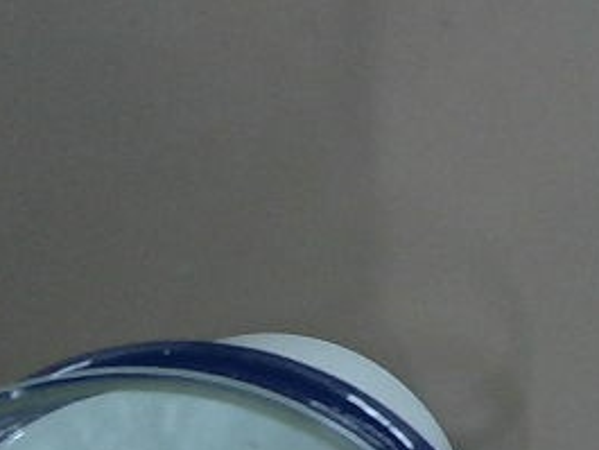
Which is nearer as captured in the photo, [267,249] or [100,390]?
[100,390]

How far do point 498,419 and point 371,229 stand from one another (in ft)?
0.187

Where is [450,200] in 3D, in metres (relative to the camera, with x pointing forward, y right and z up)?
(0.263, 0.038, 0.006)

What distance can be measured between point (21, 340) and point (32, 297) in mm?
11

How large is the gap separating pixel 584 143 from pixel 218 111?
0.093 metres

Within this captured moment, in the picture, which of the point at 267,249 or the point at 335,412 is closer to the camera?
the point at 335,412

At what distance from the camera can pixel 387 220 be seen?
0.265m

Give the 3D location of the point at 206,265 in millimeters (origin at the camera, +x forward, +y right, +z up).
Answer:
(271, -23, -10)

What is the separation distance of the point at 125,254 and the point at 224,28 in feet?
0.207

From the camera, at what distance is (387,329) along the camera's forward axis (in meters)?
0.265

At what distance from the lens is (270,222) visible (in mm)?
269

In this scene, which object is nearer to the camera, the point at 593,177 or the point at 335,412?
the point at 335,412

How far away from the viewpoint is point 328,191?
10.53 inches

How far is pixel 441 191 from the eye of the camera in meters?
0.264

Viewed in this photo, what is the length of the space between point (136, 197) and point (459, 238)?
0.272ft

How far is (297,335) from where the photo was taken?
0.268m

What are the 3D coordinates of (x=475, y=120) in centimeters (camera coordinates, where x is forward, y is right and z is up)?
(26.3, 4.5, 2.6)

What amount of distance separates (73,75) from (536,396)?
5.64 inches

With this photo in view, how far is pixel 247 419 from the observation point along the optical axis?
177 mm

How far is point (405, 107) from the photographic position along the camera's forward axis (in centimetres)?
26.5

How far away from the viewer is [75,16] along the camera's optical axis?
276mm
